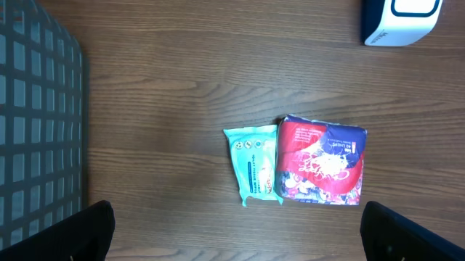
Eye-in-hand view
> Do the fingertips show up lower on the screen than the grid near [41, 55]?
Yes.
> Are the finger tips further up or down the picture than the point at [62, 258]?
The finger tips are further up in the picture.
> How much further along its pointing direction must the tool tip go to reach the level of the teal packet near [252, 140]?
Roughly 10.3 inches.
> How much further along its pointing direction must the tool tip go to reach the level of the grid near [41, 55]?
Roughly 7.8 inches.
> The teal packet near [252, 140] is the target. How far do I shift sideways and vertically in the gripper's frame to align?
The gripper should go 1.2 inches to the right and 4.2 inches down.
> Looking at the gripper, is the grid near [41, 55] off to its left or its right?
My answer: left.
